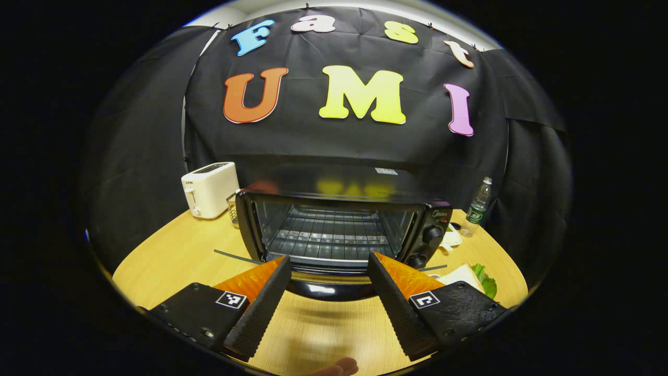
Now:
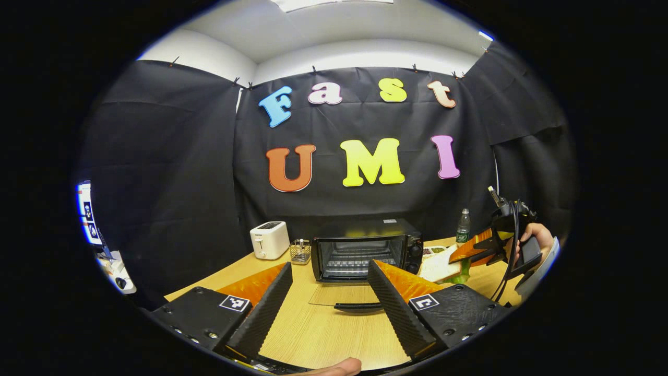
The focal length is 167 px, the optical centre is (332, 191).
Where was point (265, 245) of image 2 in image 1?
[199, 197]
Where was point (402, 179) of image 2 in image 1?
[401, 120]
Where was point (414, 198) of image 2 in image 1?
[414, 147]
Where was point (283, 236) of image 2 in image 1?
[228, 185]
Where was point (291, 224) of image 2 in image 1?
[244, 166]
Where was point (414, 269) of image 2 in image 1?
[419, 263]
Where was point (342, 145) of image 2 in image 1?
[325, 69]
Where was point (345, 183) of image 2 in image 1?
[323, 112]
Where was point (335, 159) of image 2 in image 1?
[312, 84]
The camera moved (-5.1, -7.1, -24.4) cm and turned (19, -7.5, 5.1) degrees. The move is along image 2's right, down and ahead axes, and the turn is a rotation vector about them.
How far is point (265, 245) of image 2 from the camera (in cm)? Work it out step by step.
In image 1: (199, 197)
Lens distortion: too large to triangulate
Estimated depth ≈ 63.7 cm
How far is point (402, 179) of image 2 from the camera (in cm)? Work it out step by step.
In image 1: (401, 120)
Lens distortion: too large to triangulate
Estimated depth ≈ 85.0 cm
